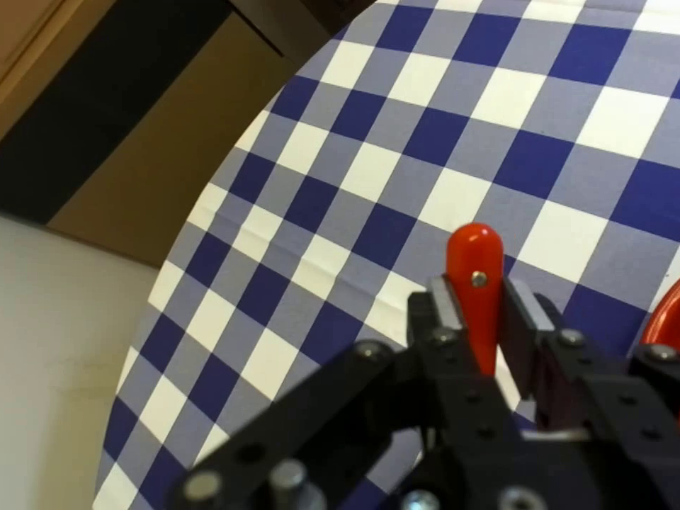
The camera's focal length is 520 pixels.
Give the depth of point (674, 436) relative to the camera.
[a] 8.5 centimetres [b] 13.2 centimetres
[a]
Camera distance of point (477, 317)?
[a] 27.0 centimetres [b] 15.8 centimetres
[b]
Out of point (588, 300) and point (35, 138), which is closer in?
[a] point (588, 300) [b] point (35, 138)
[a]
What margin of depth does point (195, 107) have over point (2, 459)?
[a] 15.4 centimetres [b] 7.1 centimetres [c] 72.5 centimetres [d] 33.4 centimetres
[d]
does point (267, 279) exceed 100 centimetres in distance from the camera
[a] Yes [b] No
[b]
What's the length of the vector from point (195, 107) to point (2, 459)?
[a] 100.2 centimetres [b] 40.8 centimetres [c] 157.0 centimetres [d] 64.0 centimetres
[d]
